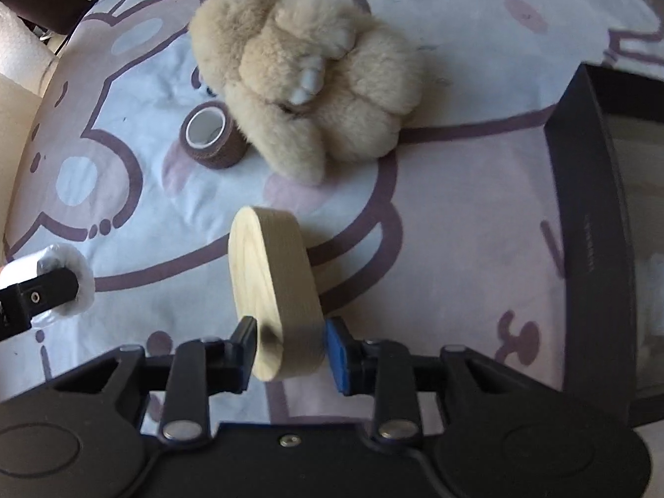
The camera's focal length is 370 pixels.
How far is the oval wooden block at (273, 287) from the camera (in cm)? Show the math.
Actual size ≈ 6.5 cm
Endpoints: (254, 207), (295, 376)
Apparent size = sqrt((295 - 254)^2 + (376 - 207)^2) = 174 px
Distance from the camera = focal length * actual size / apparent size = 370 * 6.5 / 174 = 13.8 cm
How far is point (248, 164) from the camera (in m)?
0.24
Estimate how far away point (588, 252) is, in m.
0.14
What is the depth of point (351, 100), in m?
0.19
